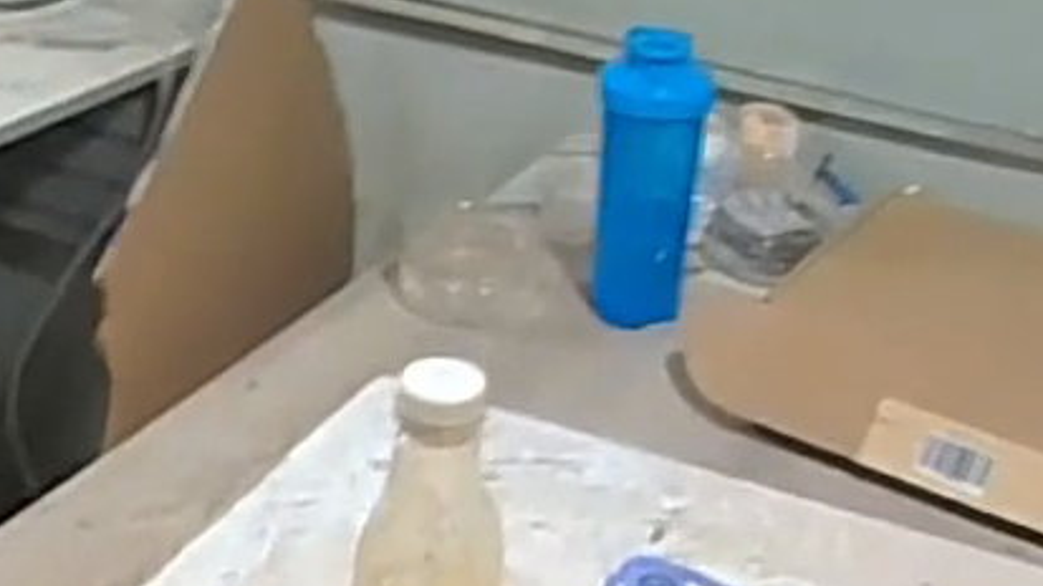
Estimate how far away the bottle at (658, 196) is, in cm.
129.0
